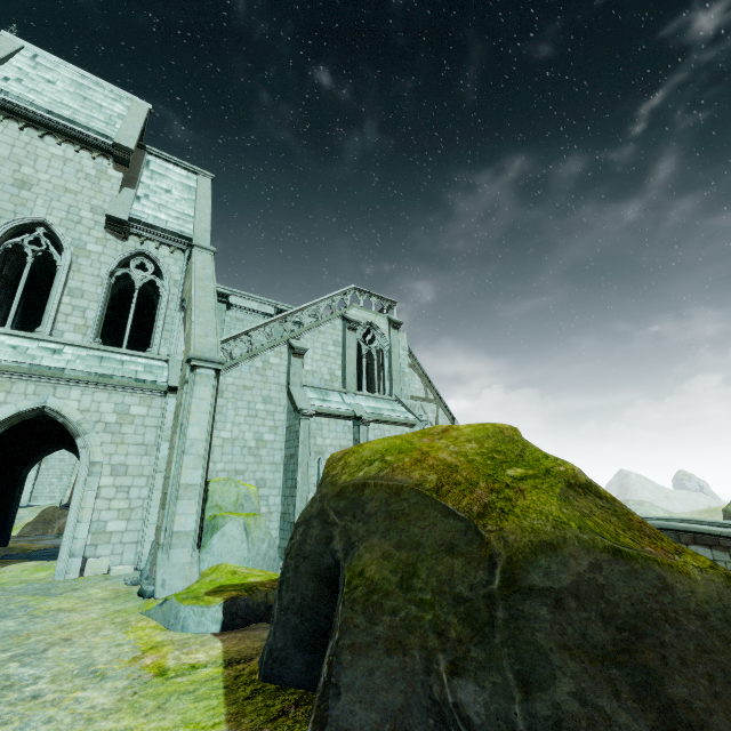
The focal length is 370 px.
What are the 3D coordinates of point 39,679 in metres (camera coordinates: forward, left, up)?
(4.60, 4.11, -3.95)

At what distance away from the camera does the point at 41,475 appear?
37.7 metres

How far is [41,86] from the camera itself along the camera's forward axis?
14844mm

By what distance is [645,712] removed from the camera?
8.07 feet

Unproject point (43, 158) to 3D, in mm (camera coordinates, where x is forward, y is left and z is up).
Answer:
(13664, 12020, 7750)

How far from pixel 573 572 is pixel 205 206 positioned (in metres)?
20.0

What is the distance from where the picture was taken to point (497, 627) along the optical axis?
2900mm

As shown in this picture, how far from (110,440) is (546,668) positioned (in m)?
13.3

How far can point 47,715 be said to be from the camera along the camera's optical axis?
3.83 meters

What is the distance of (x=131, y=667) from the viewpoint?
4871 millimetres

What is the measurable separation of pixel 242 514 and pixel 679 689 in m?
9.78

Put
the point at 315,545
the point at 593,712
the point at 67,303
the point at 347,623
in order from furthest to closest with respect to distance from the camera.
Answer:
1. the point at 67,303
2. the point at 315,545
3. the point at 347,623
4. the point at 593,712

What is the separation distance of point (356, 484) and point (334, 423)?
1245 centimetres

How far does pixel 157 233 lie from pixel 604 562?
1752cm

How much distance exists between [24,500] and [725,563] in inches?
2049

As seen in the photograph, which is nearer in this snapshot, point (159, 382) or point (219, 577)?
point (219, 577)

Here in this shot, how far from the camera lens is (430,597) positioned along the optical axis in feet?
11.0

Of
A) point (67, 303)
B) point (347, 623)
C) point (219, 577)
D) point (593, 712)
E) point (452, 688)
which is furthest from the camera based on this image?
point (67, 303)

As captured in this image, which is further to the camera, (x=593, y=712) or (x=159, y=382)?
(x=159, y=382)

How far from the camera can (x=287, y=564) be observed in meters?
5.02

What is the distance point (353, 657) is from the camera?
330 cm

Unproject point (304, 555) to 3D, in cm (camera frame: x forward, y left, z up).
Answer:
(497, 83, -259)

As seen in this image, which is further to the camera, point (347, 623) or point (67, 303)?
point (67, 303)
